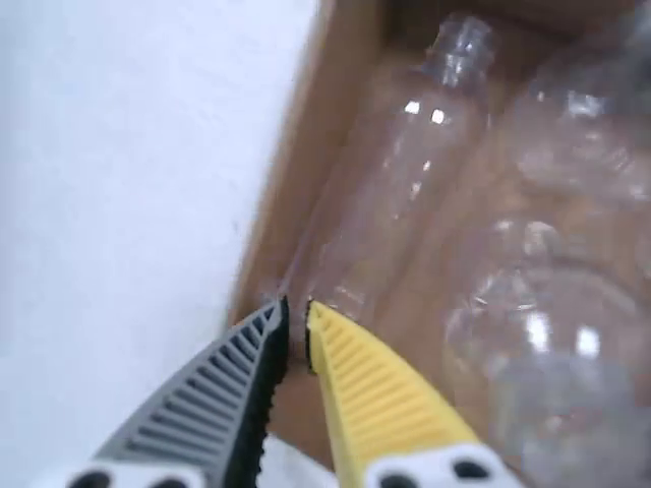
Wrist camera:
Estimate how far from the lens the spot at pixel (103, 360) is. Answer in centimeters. Approx. 24.7 cm
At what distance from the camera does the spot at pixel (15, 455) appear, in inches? Approx. 11.4 in
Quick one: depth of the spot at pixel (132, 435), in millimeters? Approx. 83 mm
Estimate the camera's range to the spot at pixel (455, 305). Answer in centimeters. Approx. 18.7 cm
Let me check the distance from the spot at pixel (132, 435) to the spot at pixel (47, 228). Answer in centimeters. Approx. 20.1 cm
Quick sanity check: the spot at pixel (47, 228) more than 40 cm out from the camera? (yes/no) No
